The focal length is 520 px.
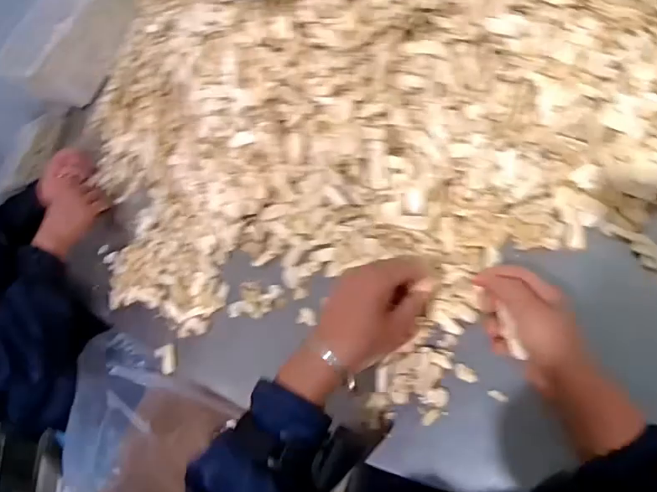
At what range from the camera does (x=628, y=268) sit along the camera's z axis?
433 millimetres

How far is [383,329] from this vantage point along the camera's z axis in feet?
1.414

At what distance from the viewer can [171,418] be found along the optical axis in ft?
2.734

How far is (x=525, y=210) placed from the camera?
1.616 ft

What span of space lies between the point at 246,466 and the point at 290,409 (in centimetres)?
6.4

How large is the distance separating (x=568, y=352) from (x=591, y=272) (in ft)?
0.436

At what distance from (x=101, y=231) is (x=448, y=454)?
0.761 m

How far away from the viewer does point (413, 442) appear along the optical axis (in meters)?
0.474

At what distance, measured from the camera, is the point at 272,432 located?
397 millimetres

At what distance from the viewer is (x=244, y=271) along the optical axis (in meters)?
0.657

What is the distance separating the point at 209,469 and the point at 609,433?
1.062 ft

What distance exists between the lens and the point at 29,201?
1.018 metres

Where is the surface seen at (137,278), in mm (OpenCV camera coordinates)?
(-299, 58, 754)

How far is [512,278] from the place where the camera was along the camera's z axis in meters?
0.423

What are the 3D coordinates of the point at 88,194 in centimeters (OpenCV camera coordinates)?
(-45.0, -7.3, 87.3)

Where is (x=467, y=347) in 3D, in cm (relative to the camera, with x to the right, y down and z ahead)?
(13.0, 10.0, 48.3)
